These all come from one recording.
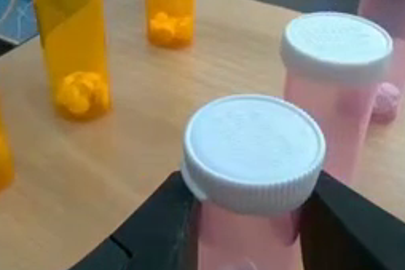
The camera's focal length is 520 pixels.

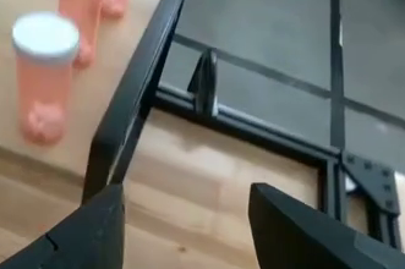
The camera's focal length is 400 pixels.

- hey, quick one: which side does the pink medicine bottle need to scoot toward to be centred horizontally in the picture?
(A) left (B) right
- (B)
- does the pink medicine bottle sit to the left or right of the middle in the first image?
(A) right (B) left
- (A)
